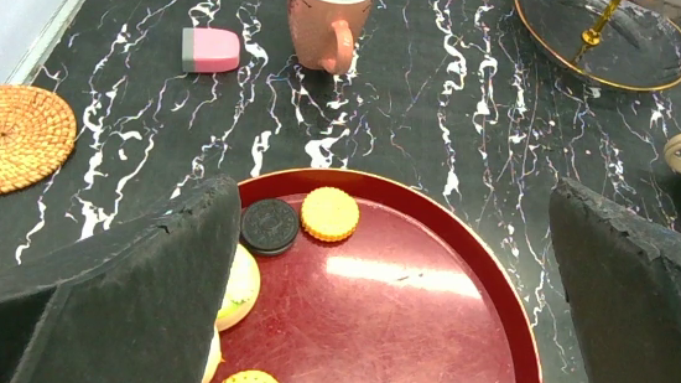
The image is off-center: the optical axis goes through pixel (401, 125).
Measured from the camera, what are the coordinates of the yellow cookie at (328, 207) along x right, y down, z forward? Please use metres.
(-0.059, 0.067, 0.439)
